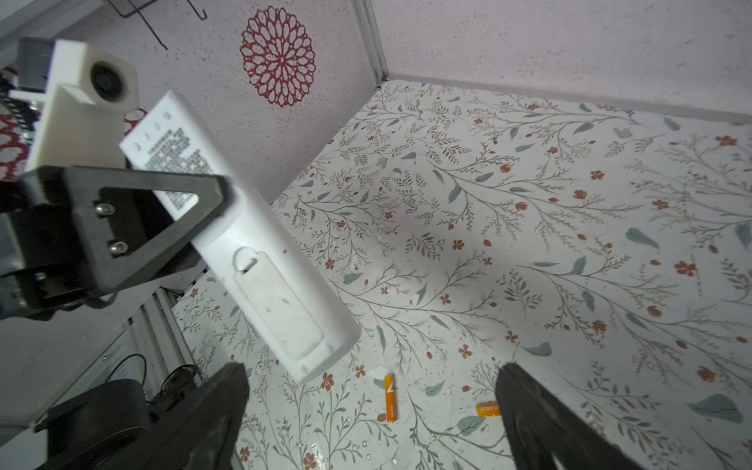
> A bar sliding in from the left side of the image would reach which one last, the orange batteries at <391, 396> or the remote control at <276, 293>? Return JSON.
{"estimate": "the orange batteries"}
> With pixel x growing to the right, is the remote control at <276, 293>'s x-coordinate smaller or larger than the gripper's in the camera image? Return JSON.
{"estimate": "smaller"}
